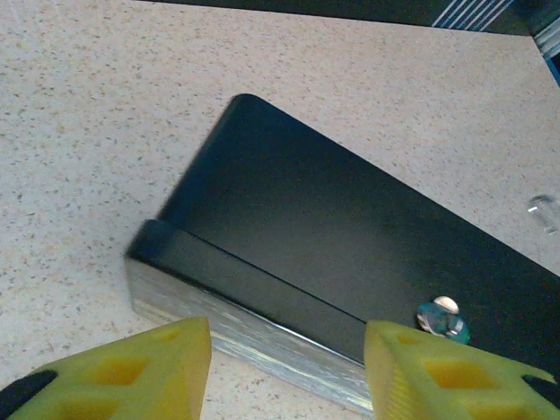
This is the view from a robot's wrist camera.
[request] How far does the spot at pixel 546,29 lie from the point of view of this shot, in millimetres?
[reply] 619 millimetres
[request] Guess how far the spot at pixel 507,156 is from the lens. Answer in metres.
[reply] 0.49 metres
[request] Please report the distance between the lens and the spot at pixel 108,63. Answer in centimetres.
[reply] 32 centimetres
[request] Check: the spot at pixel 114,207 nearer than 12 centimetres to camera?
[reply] no
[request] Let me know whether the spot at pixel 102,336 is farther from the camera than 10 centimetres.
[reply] yes
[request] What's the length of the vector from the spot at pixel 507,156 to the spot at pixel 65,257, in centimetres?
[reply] 54 centimetres
